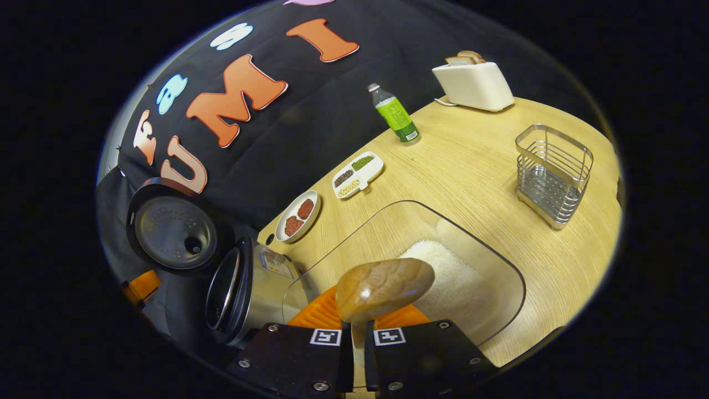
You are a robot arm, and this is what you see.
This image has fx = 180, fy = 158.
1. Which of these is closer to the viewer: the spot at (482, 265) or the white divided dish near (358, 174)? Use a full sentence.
From the camera's viewpoint, the closer of the spot at (482, 265) and the white divided dish near (358, 174) is the spot at (482, 265).
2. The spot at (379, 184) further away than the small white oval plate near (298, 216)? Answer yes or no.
no
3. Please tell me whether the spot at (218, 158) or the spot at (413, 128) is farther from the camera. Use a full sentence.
Comparing the spot at (218, 158) with the spot at (413, 128), the object at greater depth is the spot at (218, 158).
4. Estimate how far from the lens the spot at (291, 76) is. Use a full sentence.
The estimated depth of the spot at (291, 76) from the camera is 16.8 in.
